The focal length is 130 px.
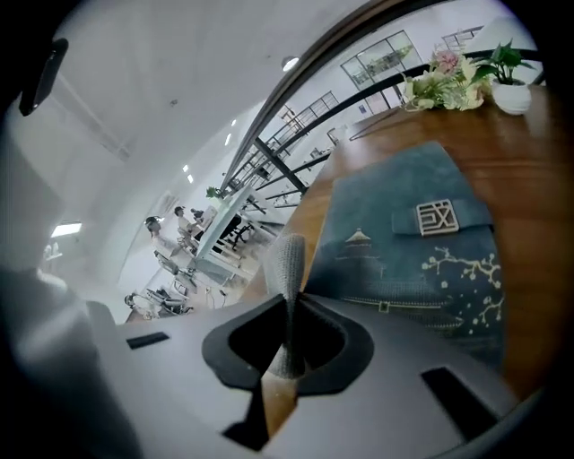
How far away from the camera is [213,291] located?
2.234m

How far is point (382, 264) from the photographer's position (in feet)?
0.273

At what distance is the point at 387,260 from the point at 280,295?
0.082 m

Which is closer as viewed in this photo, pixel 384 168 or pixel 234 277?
pixel 384 168

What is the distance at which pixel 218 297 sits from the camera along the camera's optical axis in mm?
1960

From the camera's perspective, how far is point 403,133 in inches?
6.16

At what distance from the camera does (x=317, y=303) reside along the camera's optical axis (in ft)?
0.281

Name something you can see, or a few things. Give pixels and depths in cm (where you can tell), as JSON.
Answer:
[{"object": "wooden table", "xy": [529, 148]}, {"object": "grey cloth", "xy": [287, 265], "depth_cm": 10.5}, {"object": "blue notebook", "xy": [409, 247], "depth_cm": 7.3}]

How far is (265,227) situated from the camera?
227.7 cm

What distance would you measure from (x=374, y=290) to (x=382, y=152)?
20.0 cm

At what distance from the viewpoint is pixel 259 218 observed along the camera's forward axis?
2378 millimetres

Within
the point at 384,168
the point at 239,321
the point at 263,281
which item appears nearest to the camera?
the point at 239,321

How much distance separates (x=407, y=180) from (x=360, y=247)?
0.078 m

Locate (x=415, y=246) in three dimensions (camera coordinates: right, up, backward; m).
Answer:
(0.082, -0.013, -0.070)

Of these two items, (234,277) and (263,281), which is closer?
(263,281)

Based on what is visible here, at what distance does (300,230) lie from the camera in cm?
20.1

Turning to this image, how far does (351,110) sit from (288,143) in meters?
6.815

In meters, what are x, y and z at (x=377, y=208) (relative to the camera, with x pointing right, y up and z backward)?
(0.079, 0.017, -0.111)
